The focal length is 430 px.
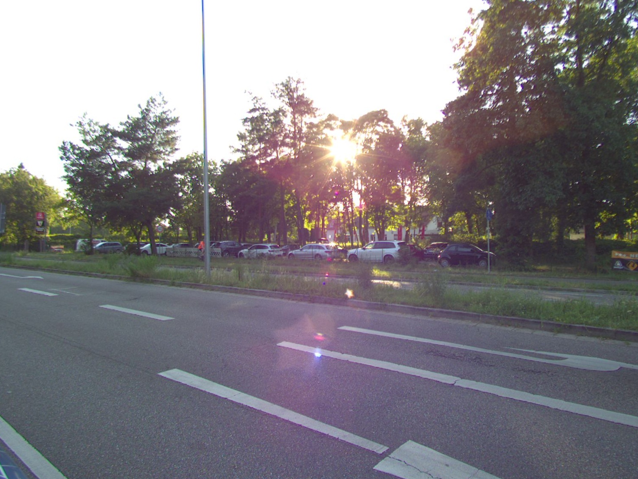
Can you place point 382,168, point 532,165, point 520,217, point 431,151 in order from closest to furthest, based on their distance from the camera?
point 532,165
point 520,217
point 431,151
point 382,168

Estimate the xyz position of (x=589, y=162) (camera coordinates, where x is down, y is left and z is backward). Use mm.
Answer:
(-3765, -13611, -21167)

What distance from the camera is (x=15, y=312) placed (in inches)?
366

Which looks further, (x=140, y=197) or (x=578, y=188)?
(x=140, y=197)

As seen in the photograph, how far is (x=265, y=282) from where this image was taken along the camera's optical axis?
1219 cm

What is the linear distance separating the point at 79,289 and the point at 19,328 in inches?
258

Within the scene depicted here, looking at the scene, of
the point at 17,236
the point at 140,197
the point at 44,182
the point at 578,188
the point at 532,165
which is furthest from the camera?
the point at 44,182

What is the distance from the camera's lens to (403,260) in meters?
28.0

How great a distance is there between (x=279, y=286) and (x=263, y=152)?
41135 mm

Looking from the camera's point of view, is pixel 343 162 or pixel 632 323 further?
pixel 343 162

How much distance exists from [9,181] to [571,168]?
77.0 meters

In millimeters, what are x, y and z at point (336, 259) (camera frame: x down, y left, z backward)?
(1386, -1252, -30955)

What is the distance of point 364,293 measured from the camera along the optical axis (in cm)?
972

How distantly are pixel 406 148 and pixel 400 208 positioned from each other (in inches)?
332

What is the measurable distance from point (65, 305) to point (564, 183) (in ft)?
70.2

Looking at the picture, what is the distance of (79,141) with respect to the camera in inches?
1552

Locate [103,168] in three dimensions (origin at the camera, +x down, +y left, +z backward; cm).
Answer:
(-598, 1886, -3762)

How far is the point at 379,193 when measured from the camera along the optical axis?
4320cm

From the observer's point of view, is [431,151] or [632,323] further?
[431,151]

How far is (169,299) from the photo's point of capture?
36.0 ft

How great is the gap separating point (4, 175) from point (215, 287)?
247ft

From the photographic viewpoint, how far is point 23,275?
794 inches

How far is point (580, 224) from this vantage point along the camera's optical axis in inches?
847
